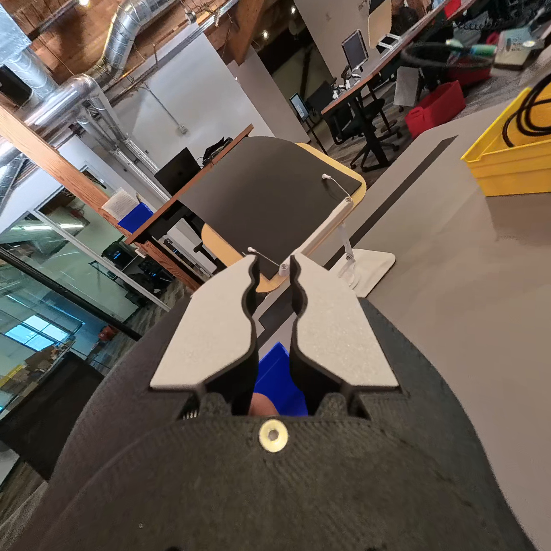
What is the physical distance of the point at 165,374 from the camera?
6.5 cm

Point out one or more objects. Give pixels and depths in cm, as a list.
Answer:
- yellow bin (512, 161): 38.5 cm
- blue bin (277, 381): 43.3 cm
- white stand (369, 265): 56.0 cm
- grey table (447, 283): 40.0 cm

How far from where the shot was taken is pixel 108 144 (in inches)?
131.92

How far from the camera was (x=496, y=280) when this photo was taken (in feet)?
1.153

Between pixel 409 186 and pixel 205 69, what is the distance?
494.7 cm

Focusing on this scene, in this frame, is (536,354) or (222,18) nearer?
(536,354)

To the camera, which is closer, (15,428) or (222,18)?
(15,428)

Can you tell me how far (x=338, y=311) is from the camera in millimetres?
86

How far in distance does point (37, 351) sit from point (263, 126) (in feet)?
21.208

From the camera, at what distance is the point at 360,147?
375.3 centimetres

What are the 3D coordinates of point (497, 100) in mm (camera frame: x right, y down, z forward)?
(1957, -1549, 2040)

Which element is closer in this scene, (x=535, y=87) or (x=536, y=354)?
(x=536, y=354)

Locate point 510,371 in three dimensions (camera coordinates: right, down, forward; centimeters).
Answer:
(27.7, 11.4, 27.3)

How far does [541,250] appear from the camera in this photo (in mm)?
339

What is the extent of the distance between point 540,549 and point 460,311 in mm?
246

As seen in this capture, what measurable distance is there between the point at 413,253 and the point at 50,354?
6.778 metres

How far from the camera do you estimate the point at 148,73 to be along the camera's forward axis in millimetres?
3576

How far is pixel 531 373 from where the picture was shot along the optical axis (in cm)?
26.0
